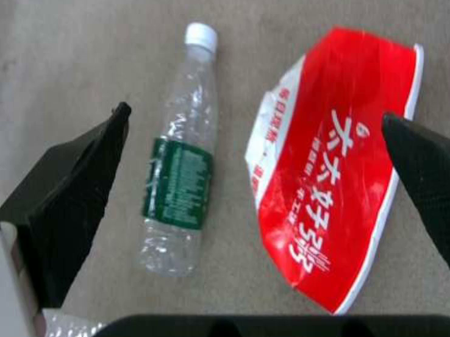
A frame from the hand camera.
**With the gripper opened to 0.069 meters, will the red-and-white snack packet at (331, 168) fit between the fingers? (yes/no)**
No.

